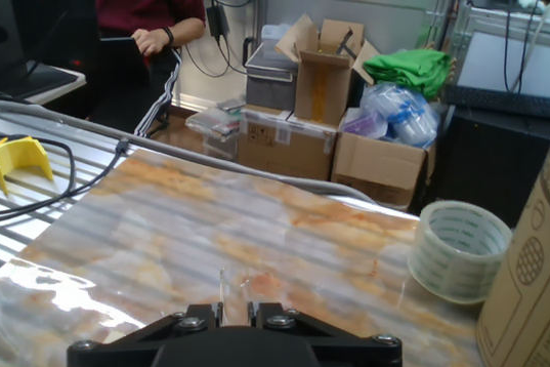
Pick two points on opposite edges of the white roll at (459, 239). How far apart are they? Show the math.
Real size ≈ 10.9 cm
Opposite edges: (439, 295), (473, 205)
Apparent size = √((473 - 439)² + (295 - 205)²) = 96 px
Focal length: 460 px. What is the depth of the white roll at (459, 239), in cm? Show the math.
Depth = focal length · real size / apparent size = 460 · 10.9 / 96 = 52.2 cm
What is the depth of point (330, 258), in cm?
52.7
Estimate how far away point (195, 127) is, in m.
2.065
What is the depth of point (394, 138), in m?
1.576
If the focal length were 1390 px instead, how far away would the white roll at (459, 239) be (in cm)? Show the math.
Depth = focal length · real size / apparent size = 1390 · 10.9 / 96 = 157.8 cm
